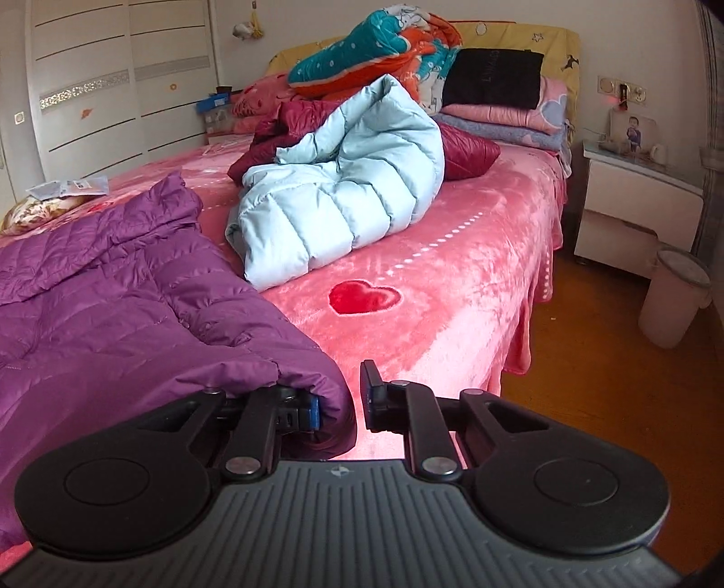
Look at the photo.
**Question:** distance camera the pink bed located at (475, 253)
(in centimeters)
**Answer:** 40.7 centimeters, roughly.

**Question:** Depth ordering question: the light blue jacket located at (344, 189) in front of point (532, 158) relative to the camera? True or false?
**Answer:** true

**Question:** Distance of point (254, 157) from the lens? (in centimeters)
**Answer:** Approximately 46.7 centimeters.

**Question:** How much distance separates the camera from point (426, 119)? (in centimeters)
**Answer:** Somewhere near 37.8 centimeters.

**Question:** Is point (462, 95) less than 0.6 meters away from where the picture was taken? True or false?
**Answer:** false

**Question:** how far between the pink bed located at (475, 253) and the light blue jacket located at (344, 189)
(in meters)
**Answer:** Looks like 0.179 meters.

